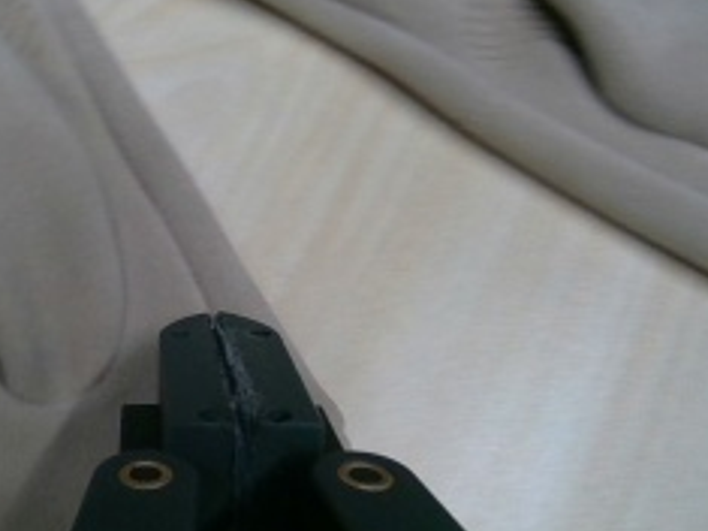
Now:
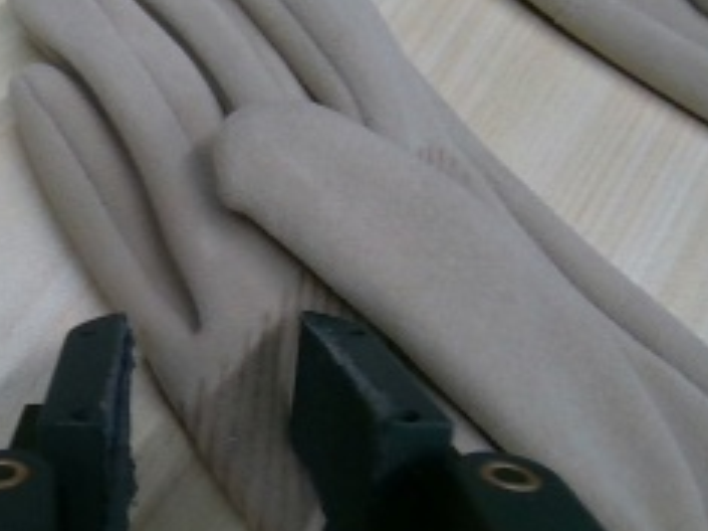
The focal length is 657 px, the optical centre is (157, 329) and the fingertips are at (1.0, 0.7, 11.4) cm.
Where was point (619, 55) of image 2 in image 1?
[530, 162]
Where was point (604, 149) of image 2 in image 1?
[524, 275]
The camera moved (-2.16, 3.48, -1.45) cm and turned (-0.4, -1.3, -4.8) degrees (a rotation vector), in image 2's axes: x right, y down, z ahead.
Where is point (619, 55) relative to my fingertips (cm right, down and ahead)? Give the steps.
In image 1: (530, 162)
Lens distortion: small
Without the rotation = (530, 162) rotated by (0.4, 1.3, 4.8) degrees = (564, 188)
Disparity in y = 188 - 55 = 133 px
Pixels from centre = 188 - 329 = -141 px
Depth = (focal length * move down - pixels from centre * move ahead) / disparity = (657 * 3.48 - (-141) * (-1.45)) / 133 = (2286.36 - 204.45) / 133 = 2081.91 / 133 = 15.7 cm
Right of the camera: about 11.2 cm
Down from the camera: about -6.6 cm
Offset = (right, down, depth) - fingertips = (11.2, -6.6, 15.7) - (1.0, 0.7, 11.4) = (10.2, -7.3, 4.3) cm
Between the fingers? no
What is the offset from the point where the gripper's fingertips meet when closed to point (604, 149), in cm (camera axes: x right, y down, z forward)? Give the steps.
In image 1: (524, 275)
Lens distortion: small
Without the rotation = (524, 275) rotated by (0.4, 1.3, 4.8) degrees = (547, 302)
Disparity in y = 302 - 149 = 153 px
Pixels from centre = 302 - 329 = -27 px
Depth = (focal length * move down - pixels from centre * move ahead) / disparity = (657 * 3.48 - (-27) * (-1.45)) / 153 = (2286.36 - 39.15) / 153 = 2247.21 / 153 = 14.7 cm
Right of the camera = (x - centre x) * depth / focal length = (604 - 157) * 14.7 / 657 = 10.0 cm
Down from the camera = (y - centre y) * depth / focal length = (149 - 329) * 14.7 / 657 = -4.0 cm
Offset = (right, down, depth) - fingertips = (10.0, -4.0, 14.7) - (1.0, 0.7, 11.4) = (9.0, -4.7, 3.3) cm
Between the fingers? no
